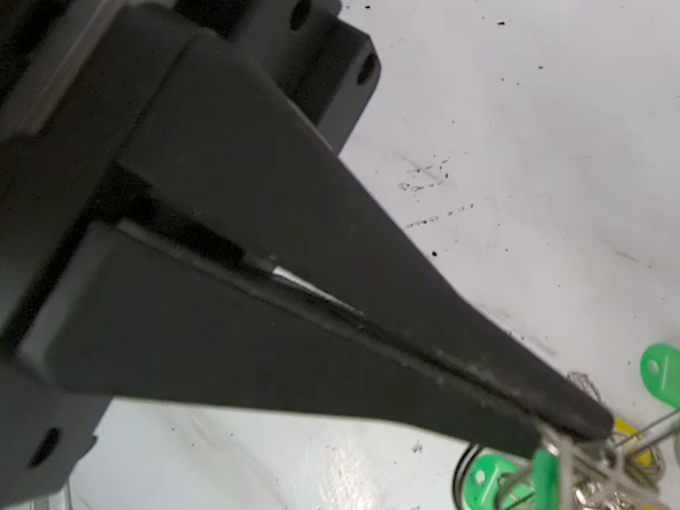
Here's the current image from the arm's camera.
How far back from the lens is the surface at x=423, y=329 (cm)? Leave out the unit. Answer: 9.7
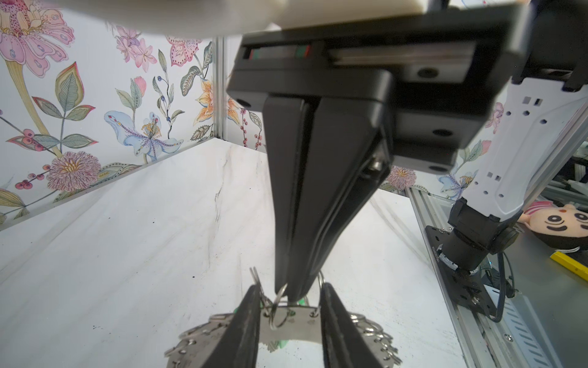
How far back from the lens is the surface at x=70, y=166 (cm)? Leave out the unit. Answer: 42.1
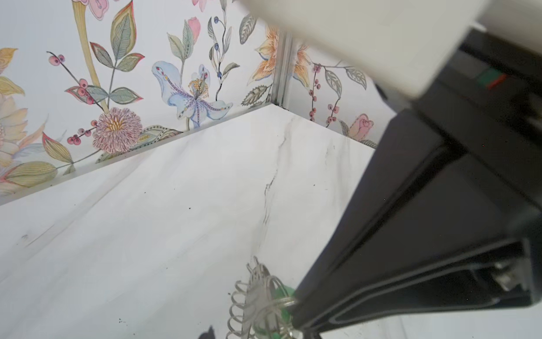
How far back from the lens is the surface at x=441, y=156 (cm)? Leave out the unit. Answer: 8.1
